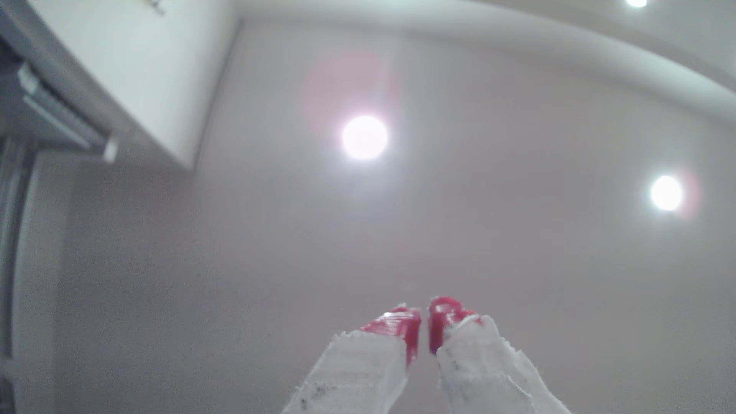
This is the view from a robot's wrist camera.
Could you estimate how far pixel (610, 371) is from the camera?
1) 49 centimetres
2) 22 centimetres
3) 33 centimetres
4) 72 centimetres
1
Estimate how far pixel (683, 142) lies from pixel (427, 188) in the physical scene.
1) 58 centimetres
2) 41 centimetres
2
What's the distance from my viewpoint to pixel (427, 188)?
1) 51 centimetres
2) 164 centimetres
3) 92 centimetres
1
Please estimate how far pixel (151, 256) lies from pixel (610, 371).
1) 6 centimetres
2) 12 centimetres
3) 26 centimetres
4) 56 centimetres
4
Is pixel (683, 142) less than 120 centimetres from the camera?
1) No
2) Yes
2
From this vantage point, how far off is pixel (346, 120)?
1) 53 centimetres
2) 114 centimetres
1
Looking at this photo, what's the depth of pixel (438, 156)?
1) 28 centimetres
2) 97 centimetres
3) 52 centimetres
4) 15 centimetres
3
